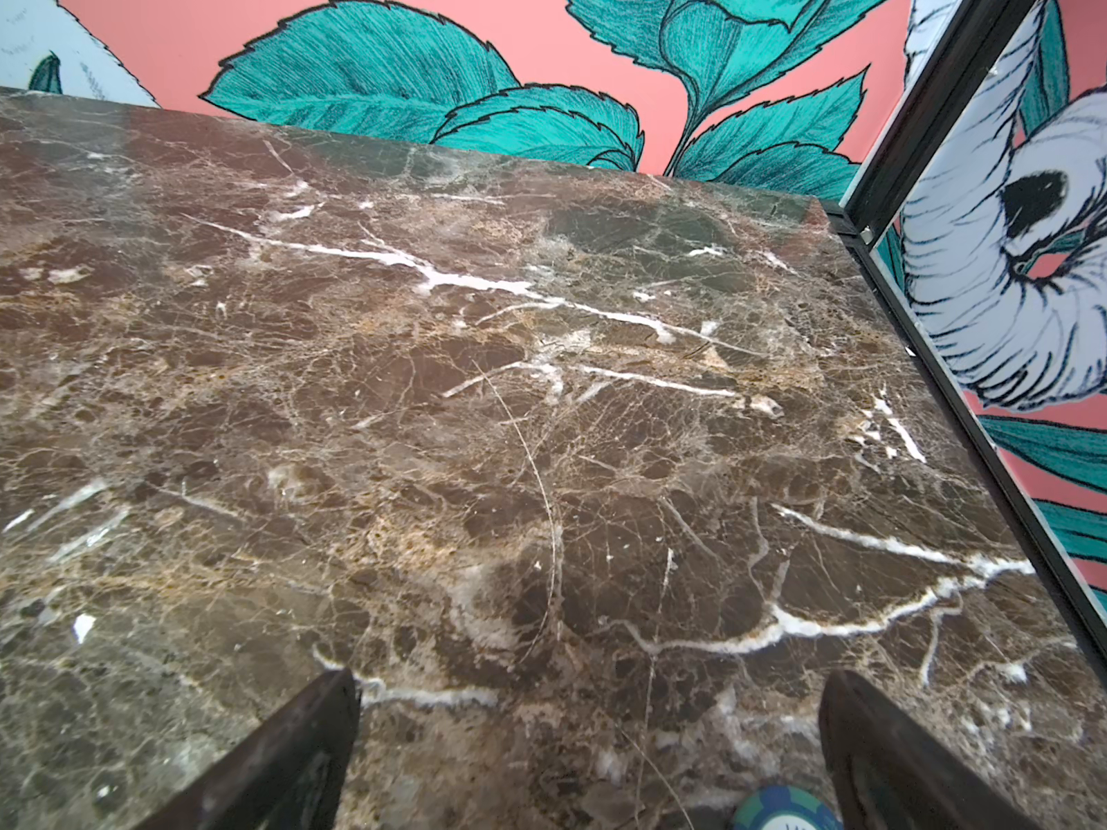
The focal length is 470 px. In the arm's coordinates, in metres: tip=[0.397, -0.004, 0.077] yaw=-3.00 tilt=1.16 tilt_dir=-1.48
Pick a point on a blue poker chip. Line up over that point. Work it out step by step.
Blue poker chip: pixel (786, 802)
Going straight down, the gripper lands at: (555, 747)
Error right in the picture ≈ 0.071 m
Error up in the picture ≈ -0.013 m
Picture right, in the arm's axes = (cos(yaw), sin(yaw)) = (cos(-3.00), sin(-3.00)) = (-0.990, -0.141)
Picture up, in the arm's axes = (-sin(yaw), cos(yaw)) = (0.141, -0.990)
Move = error right × picture right + error up × picture up = 0.071 × (-0.990, -0.141) + (-0.013) × (0.141, -0.990) = (-0.072, 0.003) m
Target = tip + move = (0.397, -0.004) + (-0.072, 0.003) = (0.325, -0.001) m
Length of the move = √((-0.072)² + 0.003²) = 0.072 m
Already lined up (within 0.02 m)? 0.072 ≥ 0.02, so no
